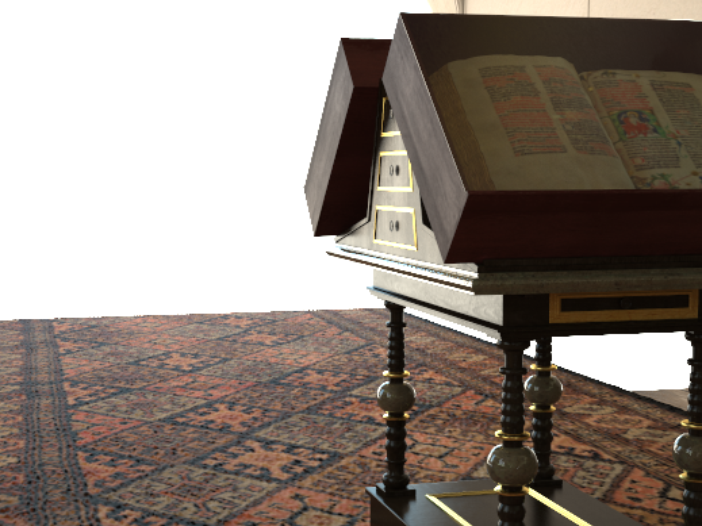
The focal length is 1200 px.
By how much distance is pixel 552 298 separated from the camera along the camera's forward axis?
3574 mm

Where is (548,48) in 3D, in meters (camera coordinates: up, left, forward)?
(0.66, -0.60, 3.73)

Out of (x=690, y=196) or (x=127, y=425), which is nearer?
(x=690, y=196)

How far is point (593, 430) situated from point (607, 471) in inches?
37.0

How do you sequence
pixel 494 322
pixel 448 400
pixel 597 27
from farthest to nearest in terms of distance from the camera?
pixel 448 400, pixel 597 27, pixel 494 322

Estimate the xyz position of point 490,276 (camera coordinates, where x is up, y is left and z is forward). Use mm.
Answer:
(-39, -389, 3379)

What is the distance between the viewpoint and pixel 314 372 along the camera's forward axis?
8.79 meters

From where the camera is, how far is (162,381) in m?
8.35

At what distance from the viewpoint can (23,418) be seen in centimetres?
707

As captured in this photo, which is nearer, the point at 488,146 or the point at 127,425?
the point at 488,146

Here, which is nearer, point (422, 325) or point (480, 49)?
point (480, 49)

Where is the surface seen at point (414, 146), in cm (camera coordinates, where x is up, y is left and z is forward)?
(35, -19, 360)

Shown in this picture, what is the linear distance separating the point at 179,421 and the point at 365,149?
3.08 metres

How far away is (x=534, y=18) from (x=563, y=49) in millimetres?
163

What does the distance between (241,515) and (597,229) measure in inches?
92.7

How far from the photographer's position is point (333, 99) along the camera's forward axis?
14.7 ft

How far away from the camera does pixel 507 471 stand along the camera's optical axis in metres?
3.60

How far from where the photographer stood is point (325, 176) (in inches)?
182

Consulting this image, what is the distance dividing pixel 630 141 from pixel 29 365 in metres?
6.56

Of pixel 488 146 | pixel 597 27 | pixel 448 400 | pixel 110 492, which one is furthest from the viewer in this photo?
pixel 448 400

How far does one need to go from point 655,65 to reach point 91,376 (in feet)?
18.8

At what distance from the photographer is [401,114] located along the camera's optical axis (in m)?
3.72

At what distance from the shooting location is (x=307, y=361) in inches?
365
